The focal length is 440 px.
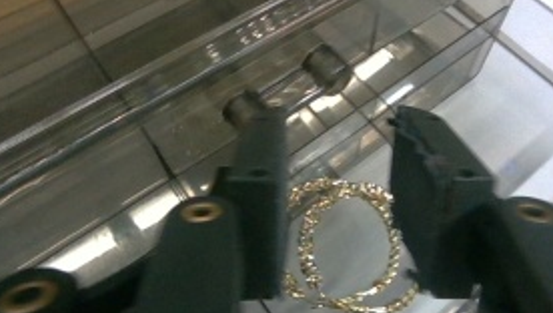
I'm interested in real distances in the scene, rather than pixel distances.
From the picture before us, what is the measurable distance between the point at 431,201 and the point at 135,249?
0.132 m

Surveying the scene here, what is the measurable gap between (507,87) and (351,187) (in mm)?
126

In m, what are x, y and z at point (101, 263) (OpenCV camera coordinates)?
(-0.067, 0.041, 0.175)

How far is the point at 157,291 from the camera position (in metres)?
0.058

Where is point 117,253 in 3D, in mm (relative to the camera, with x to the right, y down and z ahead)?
(-62, 38, 176)

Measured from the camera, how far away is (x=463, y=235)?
7.7 centimetres

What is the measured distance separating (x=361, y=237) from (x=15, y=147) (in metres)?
0.132

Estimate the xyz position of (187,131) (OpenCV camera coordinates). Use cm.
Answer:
(-2.1, -0.6, 10.7)

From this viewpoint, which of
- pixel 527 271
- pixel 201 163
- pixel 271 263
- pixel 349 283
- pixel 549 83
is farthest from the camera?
pixel 549 83

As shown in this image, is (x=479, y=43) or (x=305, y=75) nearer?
(x=305, y=75)

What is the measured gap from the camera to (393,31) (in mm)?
132

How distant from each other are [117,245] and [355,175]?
0.103 m

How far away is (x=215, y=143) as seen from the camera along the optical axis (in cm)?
11.7

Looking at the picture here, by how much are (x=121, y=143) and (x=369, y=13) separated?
0.073 meters

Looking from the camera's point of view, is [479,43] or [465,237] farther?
[479,43]

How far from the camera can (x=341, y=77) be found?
0.116 metres

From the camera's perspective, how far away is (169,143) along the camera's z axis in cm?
10.6

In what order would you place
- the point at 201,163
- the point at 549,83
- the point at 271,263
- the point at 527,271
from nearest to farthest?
1. the point at 527,271
2. the point at 271,263
3. the point at 201,163
4. the point at 549,83

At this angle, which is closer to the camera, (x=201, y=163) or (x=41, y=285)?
(x=41, y=285)

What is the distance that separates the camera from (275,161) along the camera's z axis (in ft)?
0.267

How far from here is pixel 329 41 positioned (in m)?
0.115

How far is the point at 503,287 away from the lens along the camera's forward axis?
6.6 centimetres
